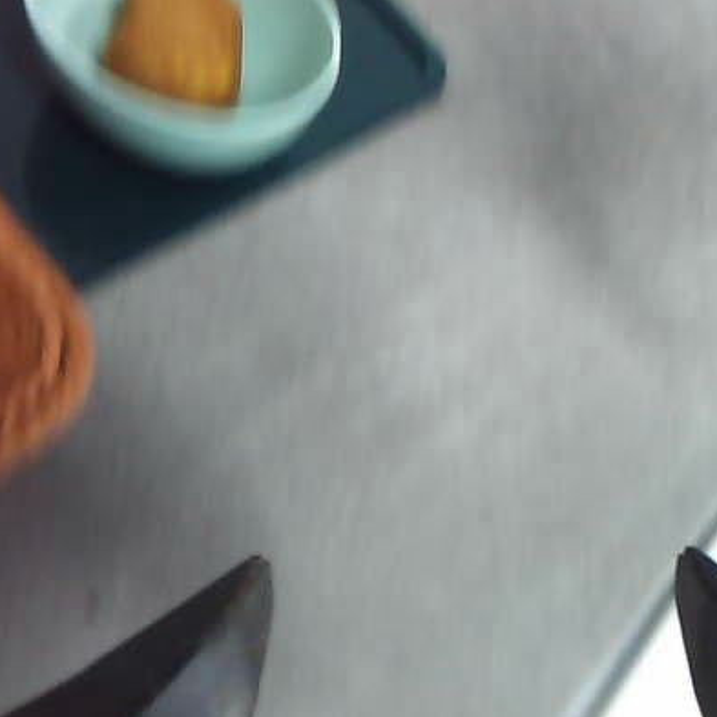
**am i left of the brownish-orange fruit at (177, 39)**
No.

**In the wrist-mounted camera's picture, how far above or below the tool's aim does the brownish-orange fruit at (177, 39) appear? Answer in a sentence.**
Offset is 8.1 centimetres up.

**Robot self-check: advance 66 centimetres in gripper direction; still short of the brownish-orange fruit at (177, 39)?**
No.

